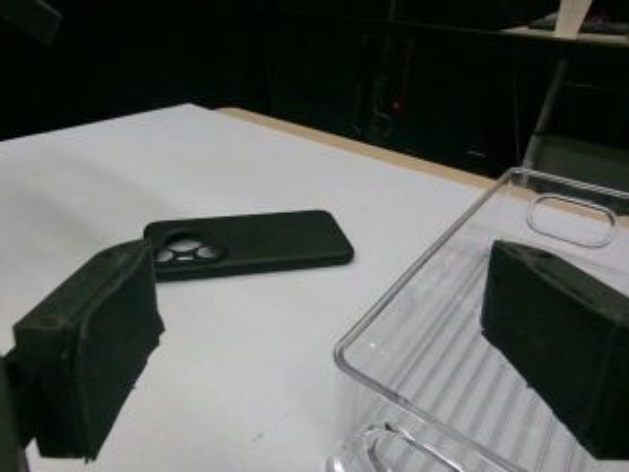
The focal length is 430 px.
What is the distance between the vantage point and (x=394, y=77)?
2.110m

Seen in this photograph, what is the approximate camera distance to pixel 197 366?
0.782 feet

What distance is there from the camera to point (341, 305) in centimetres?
29.4

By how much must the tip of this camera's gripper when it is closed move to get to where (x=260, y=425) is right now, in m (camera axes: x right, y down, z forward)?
(-0.028, 0.088, 0.098)

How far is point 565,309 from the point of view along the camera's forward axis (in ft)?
0.244

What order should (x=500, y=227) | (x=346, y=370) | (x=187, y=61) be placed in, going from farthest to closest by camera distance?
(x=187, y=61), (x=500, y=227), (x=346, y=370)

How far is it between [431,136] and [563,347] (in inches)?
84.29

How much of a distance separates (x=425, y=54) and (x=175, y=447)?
2096 millimetres

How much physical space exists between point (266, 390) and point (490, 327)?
161 millimetres

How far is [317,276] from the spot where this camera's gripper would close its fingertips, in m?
0.211

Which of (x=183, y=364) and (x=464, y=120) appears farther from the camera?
(x=464, y=120)

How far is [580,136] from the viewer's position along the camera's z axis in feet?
5.332

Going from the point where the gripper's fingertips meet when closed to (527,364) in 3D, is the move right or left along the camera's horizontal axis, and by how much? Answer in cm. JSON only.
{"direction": "right", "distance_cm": 4.0}

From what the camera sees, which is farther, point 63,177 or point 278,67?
point 278,67

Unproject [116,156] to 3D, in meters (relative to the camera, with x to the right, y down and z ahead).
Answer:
(-0.239, -0.096, 0.499)

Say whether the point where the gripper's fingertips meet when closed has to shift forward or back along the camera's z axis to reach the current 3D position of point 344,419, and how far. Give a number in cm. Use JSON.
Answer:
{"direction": "forward", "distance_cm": 5.6}

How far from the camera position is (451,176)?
0.567m

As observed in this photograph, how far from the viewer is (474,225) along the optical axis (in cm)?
28.1

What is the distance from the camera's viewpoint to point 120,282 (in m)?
0.073

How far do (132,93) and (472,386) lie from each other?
1475 mm

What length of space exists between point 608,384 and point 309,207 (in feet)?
1.181

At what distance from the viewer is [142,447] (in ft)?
0.640

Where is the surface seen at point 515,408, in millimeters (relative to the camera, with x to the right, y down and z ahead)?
(105, 90, 230)

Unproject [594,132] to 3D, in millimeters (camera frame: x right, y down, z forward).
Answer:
(1002, -371, 1599)

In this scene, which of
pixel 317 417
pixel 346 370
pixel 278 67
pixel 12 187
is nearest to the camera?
pixel 346 370

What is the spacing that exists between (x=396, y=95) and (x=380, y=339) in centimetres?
211.3

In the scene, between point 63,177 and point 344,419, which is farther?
point 63,177
